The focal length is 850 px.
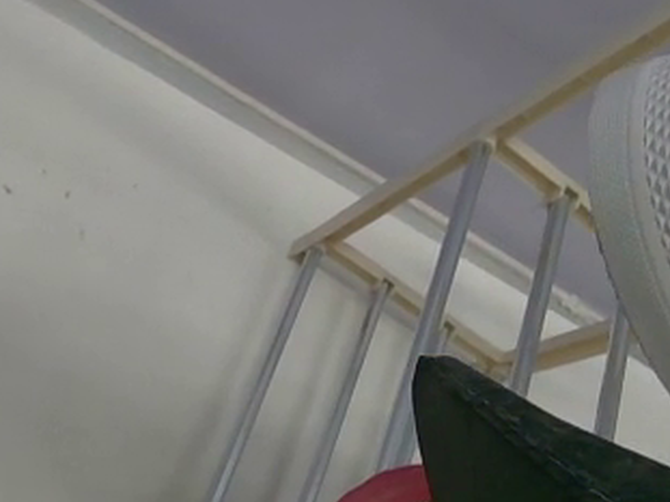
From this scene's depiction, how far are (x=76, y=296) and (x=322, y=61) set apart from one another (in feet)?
0.776

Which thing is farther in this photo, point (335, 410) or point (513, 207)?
point (513, 207)

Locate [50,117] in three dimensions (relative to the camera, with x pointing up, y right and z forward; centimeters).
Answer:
(8.8, -18.8, 53.9)

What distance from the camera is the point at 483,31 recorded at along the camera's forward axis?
21.40 inches

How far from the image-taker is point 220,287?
565mm

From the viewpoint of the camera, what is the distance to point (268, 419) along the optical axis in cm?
54.9

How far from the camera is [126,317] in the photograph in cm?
51.8

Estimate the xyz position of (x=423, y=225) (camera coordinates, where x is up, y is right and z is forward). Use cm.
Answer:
(2.0, 6.8, 68.8)

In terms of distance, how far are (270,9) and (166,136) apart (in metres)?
0.111

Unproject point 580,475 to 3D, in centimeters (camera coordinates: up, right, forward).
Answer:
(-2.4, 2.6, 9.3)

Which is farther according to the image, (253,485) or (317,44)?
(317,44)

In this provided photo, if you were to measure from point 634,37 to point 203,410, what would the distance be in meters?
0.318

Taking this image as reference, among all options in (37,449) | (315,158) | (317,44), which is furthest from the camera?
(315,158)

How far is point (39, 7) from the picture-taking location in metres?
0.563

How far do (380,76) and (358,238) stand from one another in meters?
0.122

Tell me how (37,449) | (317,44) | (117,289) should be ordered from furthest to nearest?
(317,44) > (117,289) > (37,449)

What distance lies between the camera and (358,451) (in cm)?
58.0

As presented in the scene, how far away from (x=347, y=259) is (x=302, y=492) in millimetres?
169

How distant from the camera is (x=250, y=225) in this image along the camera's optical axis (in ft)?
1.956

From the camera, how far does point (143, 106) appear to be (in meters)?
0.581

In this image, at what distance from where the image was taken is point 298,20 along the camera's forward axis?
1.864 feet

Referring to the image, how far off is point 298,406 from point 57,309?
17.4 cm
